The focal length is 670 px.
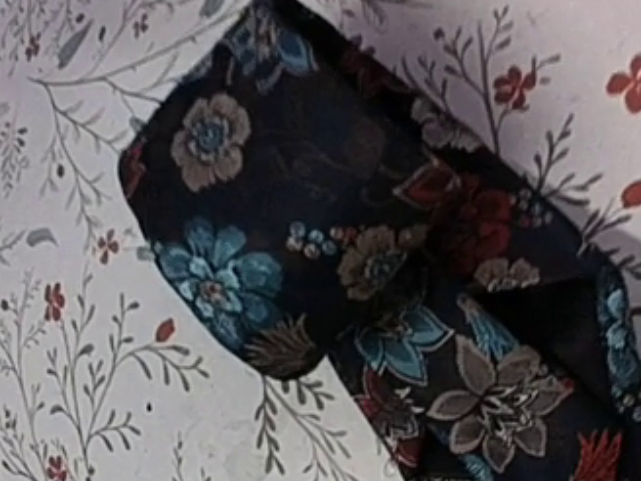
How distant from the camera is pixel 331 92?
13.8cm

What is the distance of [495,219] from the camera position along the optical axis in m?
0.166

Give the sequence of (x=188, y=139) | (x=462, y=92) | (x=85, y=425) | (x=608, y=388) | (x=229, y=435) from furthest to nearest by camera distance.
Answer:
1. (x=85, y=425)
2. (x=229, y=435)
3. (x=462, y=92)
4. (x=188, y=139)
5. (x=608, y=388)

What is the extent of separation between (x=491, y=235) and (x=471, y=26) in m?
0.067

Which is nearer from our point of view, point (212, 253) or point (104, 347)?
point (212, 253)

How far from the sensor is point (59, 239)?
0.976ft

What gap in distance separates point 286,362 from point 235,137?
5.4cm

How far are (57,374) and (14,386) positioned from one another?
1.60 inches

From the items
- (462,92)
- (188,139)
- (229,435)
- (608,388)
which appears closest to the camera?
(608,388)

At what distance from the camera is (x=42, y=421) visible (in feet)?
0.927

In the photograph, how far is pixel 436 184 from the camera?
13.8cm

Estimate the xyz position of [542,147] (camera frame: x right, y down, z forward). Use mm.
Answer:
(59, -25, 170)

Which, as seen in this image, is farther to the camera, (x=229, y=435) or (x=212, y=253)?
(x=229, y=435)

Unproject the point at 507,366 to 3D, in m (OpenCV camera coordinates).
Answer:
(0.044, 0.029, 0.150)

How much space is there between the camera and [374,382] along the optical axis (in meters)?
0.177

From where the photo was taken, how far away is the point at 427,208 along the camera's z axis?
0.140 m

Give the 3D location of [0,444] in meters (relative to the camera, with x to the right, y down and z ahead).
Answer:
(-0.164, 0.103, 0.304)

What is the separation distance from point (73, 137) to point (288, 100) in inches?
7.91

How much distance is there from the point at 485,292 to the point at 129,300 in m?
0.152

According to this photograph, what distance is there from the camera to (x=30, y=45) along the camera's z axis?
1.182 ft

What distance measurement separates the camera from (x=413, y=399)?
16.2 centimetres

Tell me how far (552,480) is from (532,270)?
4.9cm

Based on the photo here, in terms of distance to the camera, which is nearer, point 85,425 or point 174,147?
point 174,147
